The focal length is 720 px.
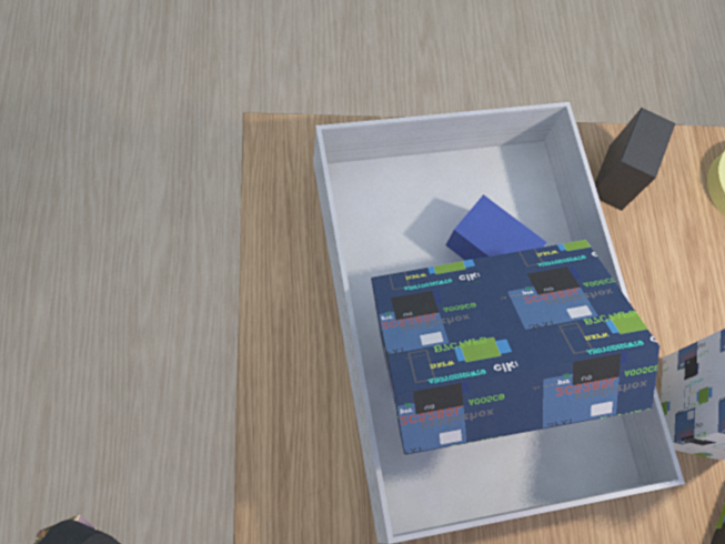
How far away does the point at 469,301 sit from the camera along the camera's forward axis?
59.1 centimetres

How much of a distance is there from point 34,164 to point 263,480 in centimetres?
127.1

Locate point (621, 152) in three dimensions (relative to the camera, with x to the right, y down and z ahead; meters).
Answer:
(0.262, -0.121, 0.724)

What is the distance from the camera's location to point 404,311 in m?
0.59

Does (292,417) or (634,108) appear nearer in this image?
(292,417)

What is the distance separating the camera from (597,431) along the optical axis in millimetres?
692

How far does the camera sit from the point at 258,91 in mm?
1779

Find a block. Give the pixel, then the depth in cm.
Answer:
[491,232], 70.6 cm

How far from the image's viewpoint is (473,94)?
6.032 ft

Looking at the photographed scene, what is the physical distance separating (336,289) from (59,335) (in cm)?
103.9

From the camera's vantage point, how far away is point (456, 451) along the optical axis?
0.67 meters

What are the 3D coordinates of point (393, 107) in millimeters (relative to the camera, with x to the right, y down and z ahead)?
(78, -410, 1803)

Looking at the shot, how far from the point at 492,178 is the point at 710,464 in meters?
0.36

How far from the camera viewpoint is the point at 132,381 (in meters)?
1.52

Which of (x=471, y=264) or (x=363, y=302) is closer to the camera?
(x=471, y=264)

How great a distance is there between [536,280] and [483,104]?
1.31 meters

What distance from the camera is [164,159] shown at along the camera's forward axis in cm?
169.4
